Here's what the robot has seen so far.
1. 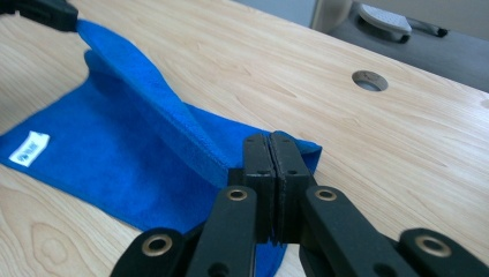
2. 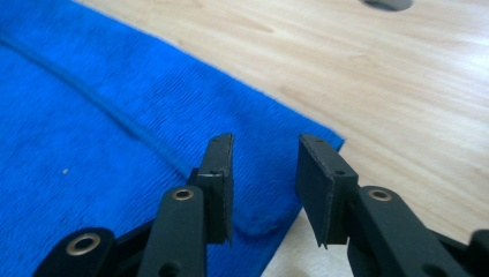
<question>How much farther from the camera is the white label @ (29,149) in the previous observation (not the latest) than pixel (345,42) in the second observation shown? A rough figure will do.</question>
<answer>49 mm</answer>
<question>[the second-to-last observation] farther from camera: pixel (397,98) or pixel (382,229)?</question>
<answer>pixel (397,98)</answer>
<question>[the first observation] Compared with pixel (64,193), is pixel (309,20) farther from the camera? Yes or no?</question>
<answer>yes</answer>
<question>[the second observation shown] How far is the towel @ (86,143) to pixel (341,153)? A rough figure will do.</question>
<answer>around 145 mm</answer>
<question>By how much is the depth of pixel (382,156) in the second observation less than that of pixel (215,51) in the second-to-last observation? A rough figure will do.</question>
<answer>243 mm</answer>
